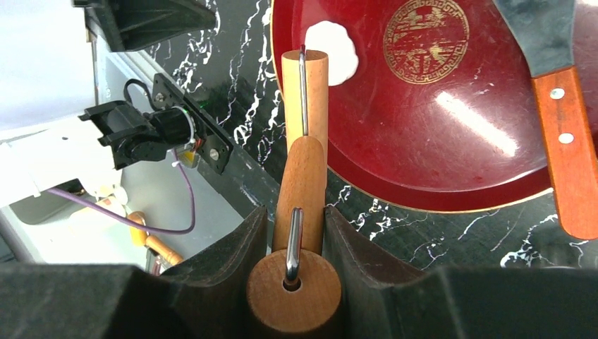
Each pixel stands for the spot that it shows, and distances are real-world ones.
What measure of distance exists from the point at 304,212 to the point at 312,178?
22 millimetres

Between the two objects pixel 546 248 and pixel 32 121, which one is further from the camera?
pixel 32 121

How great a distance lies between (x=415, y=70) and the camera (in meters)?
0.270

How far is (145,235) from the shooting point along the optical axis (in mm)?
801

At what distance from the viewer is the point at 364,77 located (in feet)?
0.988

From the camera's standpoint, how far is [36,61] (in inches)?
22.54

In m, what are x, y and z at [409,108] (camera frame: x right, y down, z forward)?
(0.103, -0.060, 0.286)

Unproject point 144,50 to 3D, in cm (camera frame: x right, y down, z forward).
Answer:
(-26.5, -20.9, 52.0)

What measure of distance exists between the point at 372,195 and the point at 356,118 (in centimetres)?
8.2

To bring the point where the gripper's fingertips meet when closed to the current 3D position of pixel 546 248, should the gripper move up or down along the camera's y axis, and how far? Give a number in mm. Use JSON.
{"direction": "down", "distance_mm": 49}

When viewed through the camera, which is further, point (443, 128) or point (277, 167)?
point (277, 167)

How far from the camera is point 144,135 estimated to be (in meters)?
0.415

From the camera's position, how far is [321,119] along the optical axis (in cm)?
19.7

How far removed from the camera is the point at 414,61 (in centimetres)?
26.8

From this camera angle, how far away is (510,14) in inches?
8.38

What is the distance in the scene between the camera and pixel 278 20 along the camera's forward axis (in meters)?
0.315

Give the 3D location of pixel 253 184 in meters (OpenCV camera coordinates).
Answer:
(-0.072, 0.019, 0.478)

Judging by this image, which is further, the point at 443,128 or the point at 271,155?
the point at 271,155

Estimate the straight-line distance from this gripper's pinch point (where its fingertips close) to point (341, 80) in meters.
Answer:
0.188

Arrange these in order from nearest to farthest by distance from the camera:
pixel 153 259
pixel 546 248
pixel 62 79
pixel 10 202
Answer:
pixel 546 248 → pixel 10 202 → pixel 62 79 → pixel 153 259

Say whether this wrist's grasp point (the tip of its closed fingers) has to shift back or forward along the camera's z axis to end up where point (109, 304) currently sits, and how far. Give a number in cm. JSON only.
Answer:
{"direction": "back", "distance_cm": 11.8}

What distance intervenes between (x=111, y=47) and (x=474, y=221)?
1.132 feet

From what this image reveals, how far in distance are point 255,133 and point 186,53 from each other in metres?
0.166

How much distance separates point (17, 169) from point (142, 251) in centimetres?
57.5

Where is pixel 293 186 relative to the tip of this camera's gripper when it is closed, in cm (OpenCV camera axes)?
(0.5, -1.1, 0.6)

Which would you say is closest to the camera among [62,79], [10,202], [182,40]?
[10,202]

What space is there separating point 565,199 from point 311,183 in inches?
7.15
